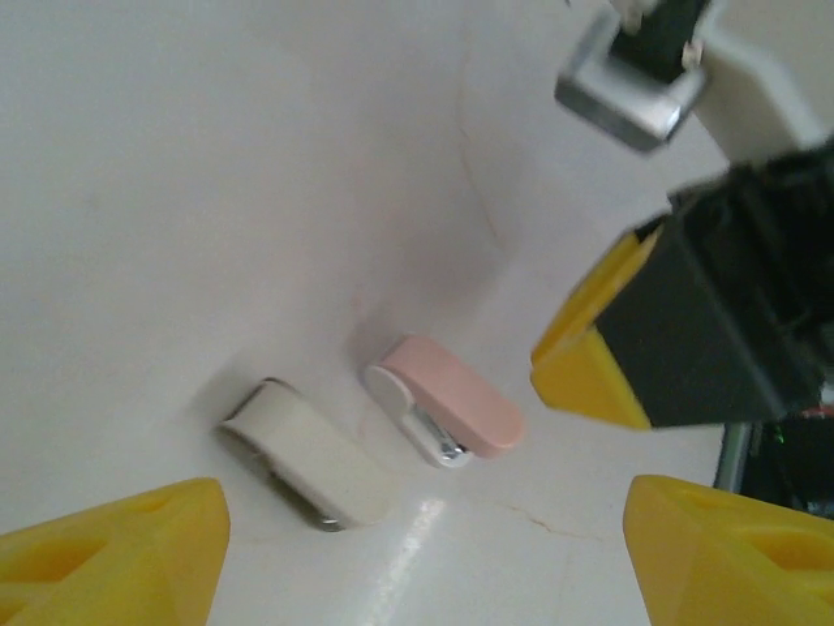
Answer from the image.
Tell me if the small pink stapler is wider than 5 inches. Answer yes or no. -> No
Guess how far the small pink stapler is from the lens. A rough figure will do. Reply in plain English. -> The small pink stapler sits about 8 inches away.
